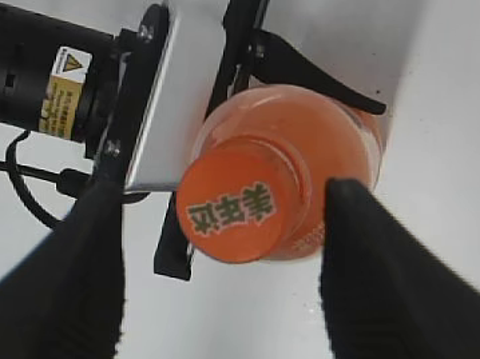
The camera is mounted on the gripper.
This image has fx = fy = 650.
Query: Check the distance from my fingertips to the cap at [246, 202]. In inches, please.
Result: 1.2 inches
